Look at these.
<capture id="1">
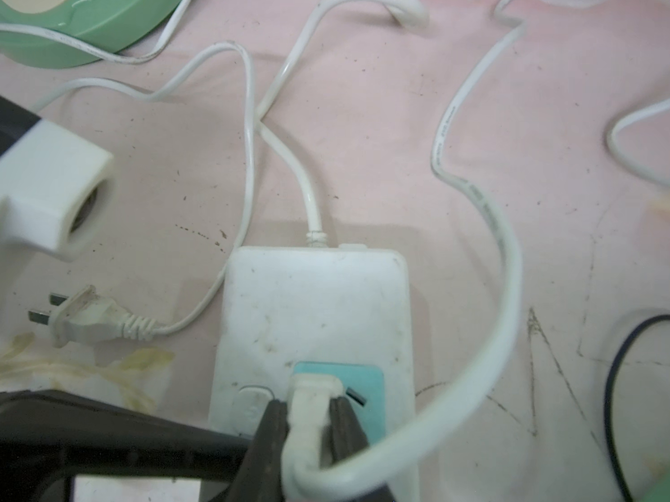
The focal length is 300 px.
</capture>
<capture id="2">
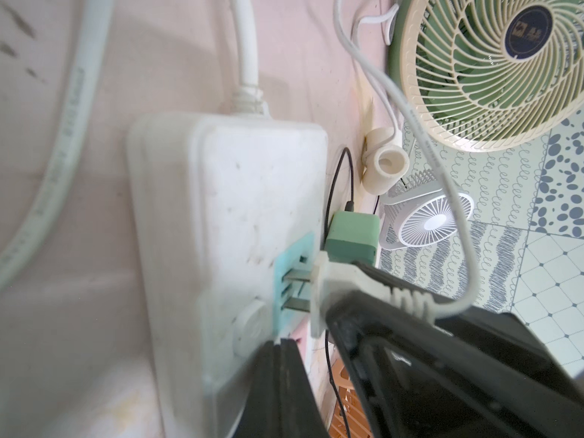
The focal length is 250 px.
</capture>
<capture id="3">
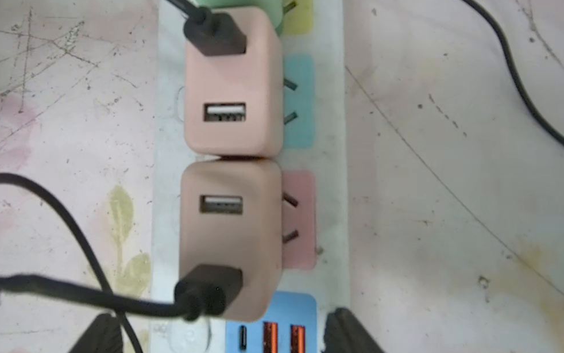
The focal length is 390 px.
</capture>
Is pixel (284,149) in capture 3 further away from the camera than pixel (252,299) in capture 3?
yes

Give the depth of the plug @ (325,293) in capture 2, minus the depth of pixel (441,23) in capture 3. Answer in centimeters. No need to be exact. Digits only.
-7

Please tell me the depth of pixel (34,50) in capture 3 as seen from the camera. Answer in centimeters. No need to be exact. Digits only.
19

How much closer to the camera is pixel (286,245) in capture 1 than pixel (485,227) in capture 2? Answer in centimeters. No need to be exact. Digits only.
41

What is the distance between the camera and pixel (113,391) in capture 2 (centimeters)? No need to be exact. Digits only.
7

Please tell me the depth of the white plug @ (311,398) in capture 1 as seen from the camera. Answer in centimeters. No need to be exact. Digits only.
9

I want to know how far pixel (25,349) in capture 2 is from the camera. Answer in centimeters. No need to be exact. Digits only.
5

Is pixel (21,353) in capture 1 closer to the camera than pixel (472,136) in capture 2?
yes

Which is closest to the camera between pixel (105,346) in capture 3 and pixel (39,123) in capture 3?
pixel (105,346) in capture 3

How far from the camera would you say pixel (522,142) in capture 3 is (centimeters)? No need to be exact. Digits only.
18

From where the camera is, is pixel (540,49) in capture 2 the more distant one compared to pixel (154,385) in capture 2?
yes

